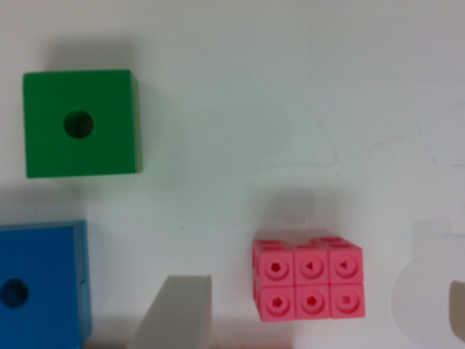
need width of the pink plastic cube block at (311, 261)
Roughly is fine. 0.02 m.
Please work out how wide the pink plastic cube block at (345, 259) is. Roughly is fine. 0.02 m.
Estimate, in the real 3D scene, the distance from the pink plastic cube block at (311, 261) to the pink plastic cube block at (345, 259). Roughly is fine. 0.02 m.
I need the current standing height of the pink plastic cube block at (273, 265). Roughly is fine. 0.04 m.
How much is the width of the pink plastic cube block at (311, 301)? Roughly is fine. 0.02 m.
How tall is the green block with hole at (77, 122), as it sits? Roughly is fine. 0.03 m.
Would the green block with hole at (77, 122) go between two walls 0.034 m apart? No.
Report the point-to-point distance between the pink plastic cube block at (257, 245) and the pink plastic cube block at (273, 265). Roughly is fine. 0.02 m.
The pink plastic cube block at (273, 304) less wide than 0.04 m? Yes.
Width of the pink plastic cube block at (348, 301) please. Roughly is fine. 0.02 m.
